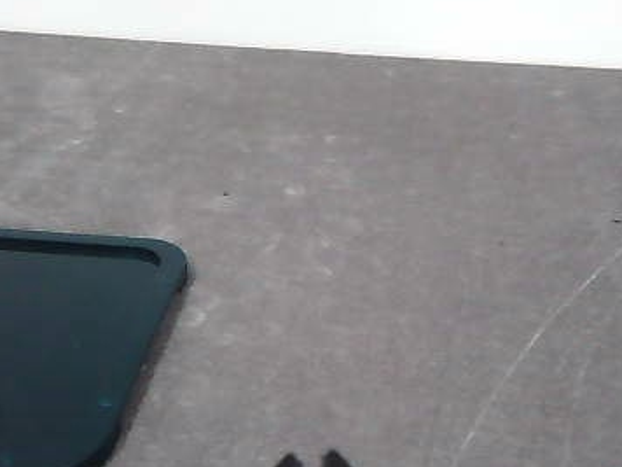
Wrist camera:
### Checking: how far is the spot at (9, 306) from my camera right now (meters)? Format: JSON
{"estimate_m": 0.351}

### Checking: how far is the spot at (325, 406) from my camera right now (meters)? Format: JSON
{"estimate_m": 0.306}

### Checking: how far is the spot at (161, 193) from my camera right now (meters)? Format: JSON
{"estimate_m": 0.462}

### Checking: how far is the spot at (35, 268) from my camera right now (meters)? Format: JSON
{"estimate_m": 0.380}

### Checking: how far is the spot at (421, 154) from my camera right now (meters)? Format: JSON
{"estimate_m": 0.526}

